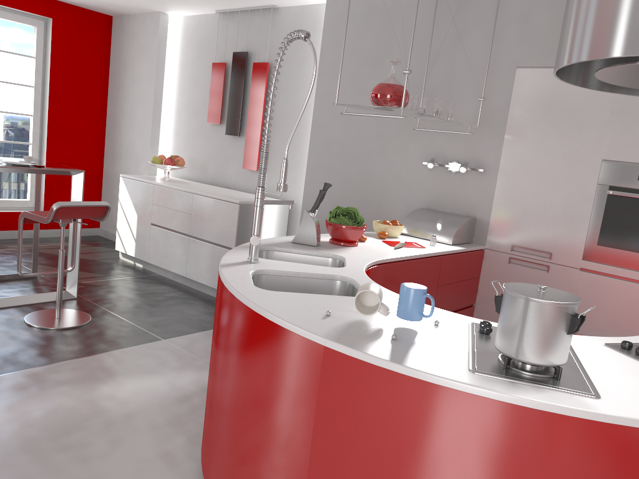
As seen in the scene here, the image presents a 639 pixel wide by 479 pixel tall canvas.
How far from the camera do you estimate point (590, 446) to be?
1.22 metres

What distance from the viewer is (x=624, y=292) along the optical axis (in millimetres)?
3157

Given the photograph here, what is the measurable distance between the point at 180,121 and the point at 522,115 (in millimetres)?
3843

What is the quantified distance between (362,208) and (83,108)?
3921 millimetres

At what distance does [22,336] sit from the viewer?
3.45m

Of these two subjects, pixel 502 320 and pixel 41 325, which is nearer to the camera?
pixel 502 320

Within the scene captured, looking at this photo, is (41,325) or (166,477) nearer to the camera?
(166,477)

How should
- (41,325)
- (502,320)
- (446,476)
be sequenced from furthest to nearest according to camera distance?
(41,325), (502,320), (446,476)

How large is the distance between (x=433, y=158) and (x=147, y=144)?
11.7ft

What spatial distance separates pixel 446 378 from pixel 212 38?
5.16 metres

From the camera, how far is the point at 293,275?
7.23 feet

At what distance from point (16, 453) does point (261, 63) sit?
3.88 metres

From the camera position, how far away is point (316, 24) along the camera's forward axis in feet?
15.7

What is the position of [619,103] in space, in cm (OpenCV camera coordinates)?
(170, -77, 313)

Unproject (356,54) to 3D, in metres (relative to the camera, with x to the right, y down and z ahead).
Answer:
(0.29, -1.43, 4.27)

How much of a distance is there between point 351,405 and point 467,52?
9.72 feet

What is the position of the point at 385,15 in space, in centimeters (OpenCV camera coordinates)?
(49, -166, 408)

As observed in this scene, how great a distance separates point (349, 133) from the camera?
435 cm

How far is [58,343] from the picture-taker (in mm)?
3415

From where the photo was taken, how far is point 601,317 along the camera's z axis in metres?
3.24

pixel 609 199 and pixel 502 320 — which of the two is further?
pixel 609 199

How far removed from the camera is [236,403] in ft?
5.88

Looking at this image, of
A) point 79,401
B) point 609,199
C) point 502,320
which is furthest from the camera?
point 609,199
